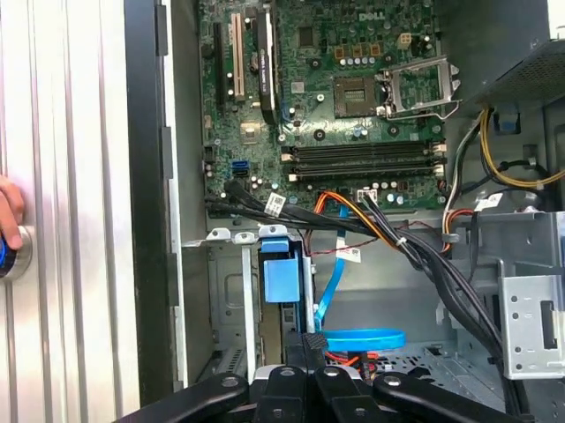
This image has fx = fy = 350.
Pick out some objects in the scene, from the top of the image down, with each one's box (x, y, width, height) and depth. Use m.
green motherboard: [200, 0, 245, 212], 0.361 m
metal CPU socket bracket: [377, 56, 84, 65], 0.352 m
yellow cable: [480, 109, 85, 80], 0.334 m
blue plastic latch: [261, 238, 39, 65], 0.216 m

